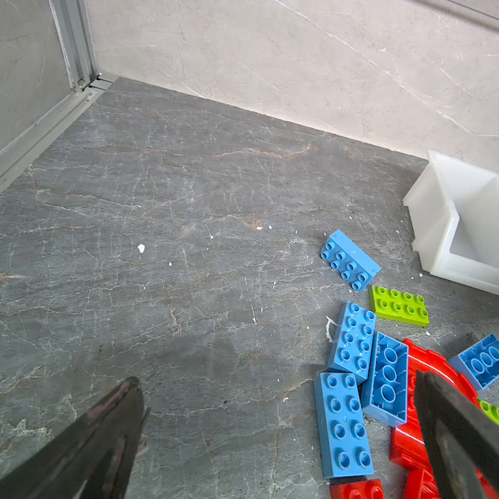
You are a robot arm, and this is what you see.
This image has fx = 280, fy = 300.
1. In an unaltered print of this photo, which half, left or right, should you tell a friend to check for the blue brick at (x=339, y=416)?
A. right
B. left
A
2. With the picture turned half a revolution, where would the gripper lie relative to the blue brick at (x=339, y=416), left or right?
A. right
B. left
A
3. If only the left half of the picture were kept, would the lime green studded plastic brick at (x=395, y=305) be cropped out?
A. no
B. yes
B
4. If you cropped rows off the top of the photo one at a time, which of the blue brick at (x=339, y=416) or the lime green studded plastic brick at (x=395, y=305) would disappear first?
A. the lime green studded plastic brick
B. the blue brick
A
